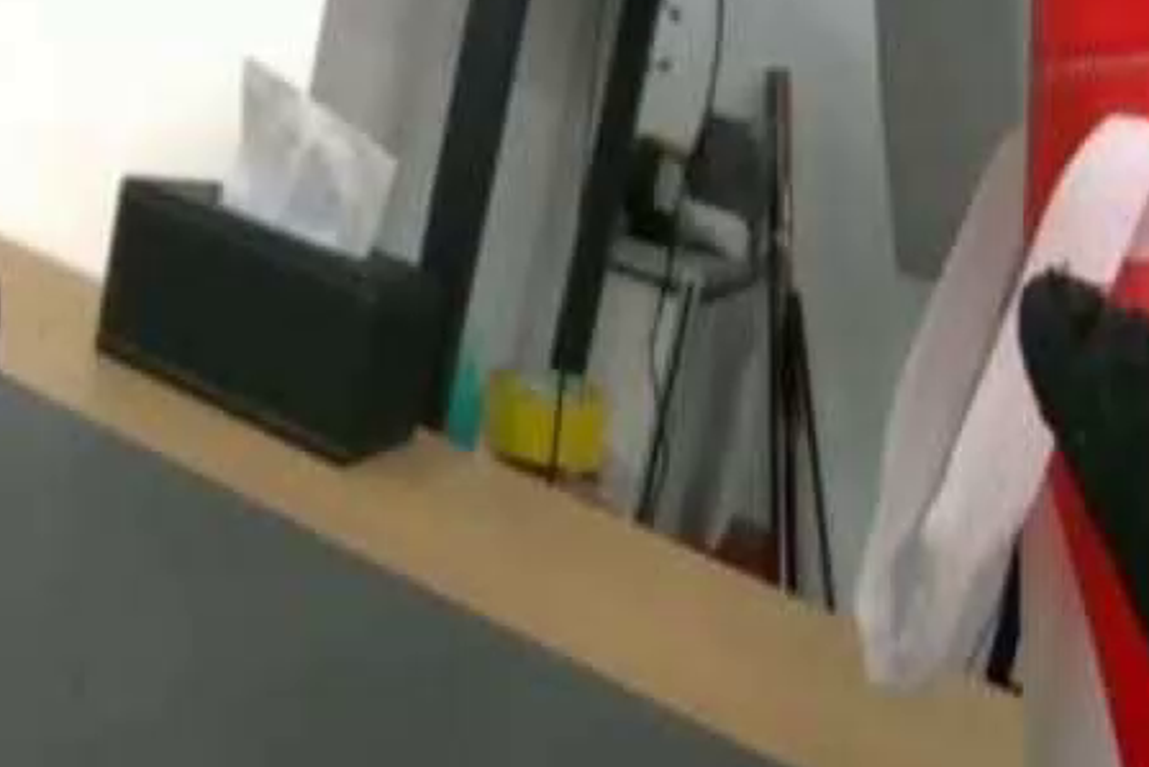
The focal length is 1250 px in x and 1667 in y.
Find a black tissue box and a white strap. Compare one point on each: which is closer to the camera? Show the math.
Black tissue box: at (301, 337), depth ≈ 80.4 cm
White strap: at (1140, 196), depth ≈ 25.4 cm
Depths: 25.4 < 80.4
Answer: white strap
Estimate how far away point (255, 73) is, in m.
0.859
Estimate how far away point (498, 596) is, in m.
0.646
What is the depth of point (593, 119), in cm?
156.0
